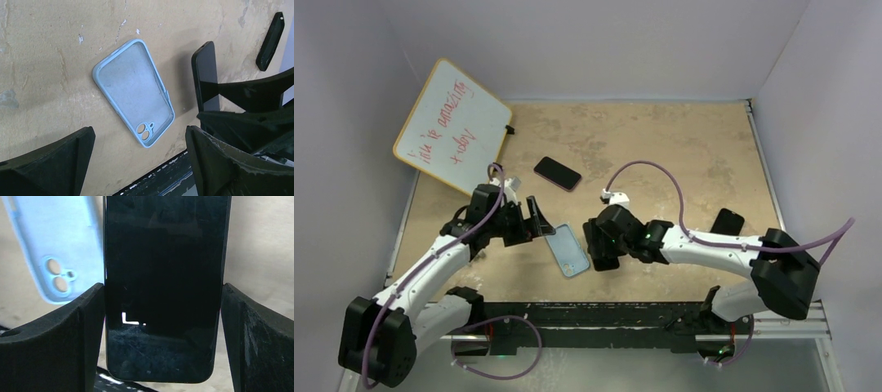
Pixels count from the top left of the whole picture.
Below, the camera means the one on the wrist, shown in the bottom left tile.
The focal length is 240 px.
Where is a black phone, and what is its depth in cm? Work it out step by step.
Position in the image: (166, 238)
Edges: (104, 261), (223, 266)
Apparent size = sqrt((223 - 104)^2 + (266 - 261)^2) = 119 px
Physical size: about 6.9 cm
Depth = focal length * physical size / apparent size = 240 * 6.9 / 119 = 13.9 cm
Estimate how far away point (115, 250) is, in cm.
13.6
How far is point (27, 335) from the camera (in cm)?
7.0
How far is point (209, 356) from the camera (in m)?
0.150
